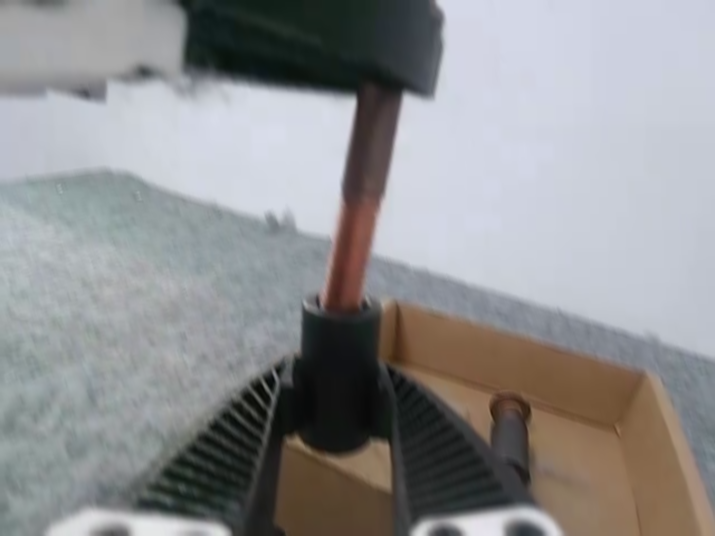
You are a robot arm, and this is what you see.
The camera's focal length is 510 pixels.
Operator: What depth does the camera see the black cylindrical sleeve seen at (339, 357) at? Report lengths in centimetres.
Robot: Maybe 11 cm.
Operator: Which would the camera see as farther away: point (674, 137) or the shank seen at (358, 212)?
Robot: Point (674, 137) is deeper.
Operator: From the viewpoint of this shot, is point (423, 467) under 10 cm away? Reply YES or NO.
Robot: YES
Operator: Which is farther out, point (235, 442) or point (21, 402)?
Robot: Point (21, 402) is farther.
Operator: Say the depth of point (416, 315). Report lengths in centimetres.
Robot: It's 30 cm away.
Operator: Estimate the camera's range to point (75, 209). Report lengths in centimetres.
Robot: It's roughly 51 cm from the lens.
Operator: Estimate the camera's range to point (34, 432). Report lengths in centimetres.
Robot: About 23 cm from the camera.
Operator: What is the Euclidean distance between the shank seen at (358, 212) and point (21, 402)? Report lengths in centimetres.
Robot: They're about 23 cm apart.
